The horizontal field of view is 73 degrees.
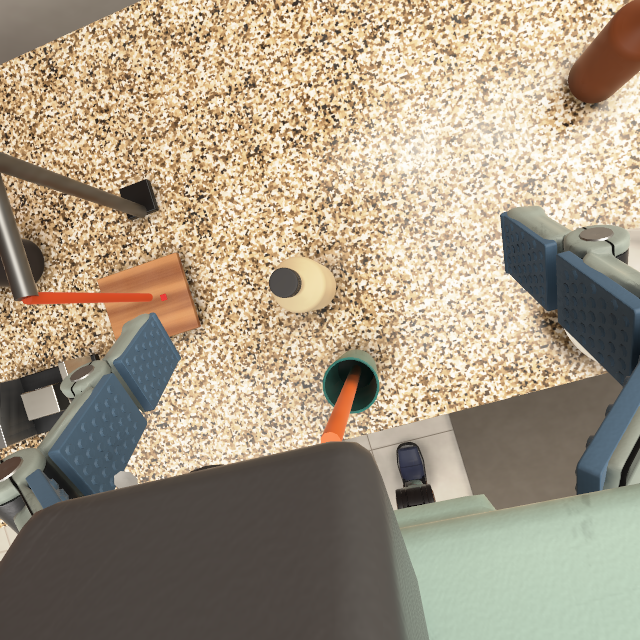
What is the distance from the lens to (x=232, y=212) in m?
0.660

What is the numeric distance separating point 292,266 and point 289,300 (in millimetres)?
40

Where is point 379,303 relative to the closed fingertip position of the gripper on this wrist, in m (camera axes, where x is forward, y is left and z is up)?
(0.464, -0.086, 0.013)

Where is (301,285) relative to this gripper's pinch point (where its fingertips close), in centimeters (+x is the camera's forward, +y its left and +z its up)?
(31.2, 2.3, 2.7)

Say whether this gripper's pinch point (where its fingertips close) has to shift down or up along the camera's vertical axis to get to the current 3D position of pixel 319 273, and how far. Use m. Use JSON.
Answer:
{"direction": "up", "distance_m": 0.045}

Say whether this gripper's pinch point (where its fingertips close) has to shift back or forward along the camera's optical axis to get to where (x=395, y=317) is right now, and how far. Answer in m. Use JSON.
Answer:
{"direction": "forward", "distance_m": 0.461}

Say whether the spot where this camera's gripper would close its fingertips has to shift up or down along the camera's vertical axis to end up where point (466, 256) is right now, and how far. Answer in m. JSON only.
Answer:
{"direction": "up", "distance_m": 0.079}

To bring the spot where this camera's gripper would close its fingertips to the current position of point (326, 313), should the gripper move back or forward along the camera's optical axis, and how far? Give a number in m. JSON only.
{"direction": "forward", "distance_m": 0.476}

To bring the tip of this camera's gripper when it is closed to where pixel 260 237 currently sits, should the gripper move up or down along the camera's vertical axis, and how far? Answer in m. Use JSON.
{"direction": "up", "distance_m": 0.115}

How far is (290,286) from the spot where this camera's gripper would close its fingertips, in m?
0.281

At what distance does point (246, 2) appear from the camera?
2.097ft

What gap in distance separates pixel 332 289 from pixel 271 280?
0.158 m

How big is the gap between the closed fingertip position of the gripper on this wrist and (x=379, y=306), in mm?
472

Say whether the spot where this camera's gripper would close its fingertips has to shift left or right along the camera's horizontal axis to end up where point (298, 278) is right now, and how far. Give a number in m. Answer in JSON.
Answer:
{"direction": "left", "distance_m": 0.025}

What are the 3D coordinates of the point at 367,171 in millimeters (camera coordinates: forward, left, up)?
(627, -69, 217)

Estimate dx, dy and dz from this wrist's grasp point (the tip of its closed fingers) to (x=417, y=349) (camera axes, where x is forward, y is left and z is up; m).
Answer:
(0.459, -0.141, -0.055)

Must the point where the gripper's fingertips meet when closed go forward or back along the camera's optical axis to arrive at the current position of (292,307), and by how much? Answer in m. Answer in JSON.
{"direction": "forward", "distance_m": 0.348}

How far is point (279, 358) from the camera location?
662 millimetres

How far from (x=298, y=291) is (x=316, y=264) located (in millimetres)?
69

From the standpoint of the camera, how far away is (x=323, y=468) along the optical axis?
31 millimetres
